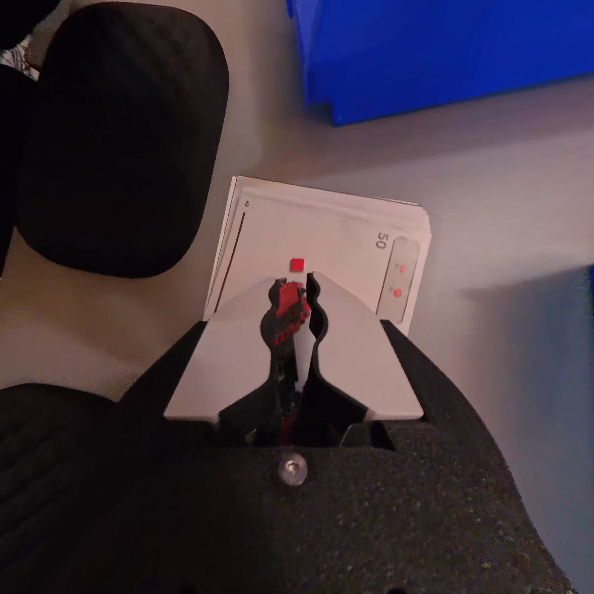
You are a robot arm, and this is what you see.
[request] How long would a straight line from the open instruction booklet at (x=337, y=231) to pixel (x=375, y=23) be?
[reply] My estimate is 0.093m.
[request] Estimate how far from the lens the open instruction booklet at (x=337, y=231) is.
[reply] It's 0.164m away.
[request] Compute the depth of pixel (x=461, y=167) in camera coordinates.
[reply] Looks like 0.162m.
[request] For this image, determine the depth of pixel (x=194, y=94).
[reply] Depth: 0.158m.
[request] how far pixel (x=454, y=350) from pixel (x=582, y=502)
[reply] Roughly 0.108m.
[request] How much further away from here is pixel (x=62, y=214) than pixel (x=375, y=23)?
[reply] Estimated 0.055m.
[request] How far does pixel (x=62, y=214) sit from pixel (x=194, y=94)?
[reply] approx 0.113m
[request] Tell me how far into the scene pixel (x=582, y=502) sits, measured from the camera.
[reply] Approximately 0.143m.
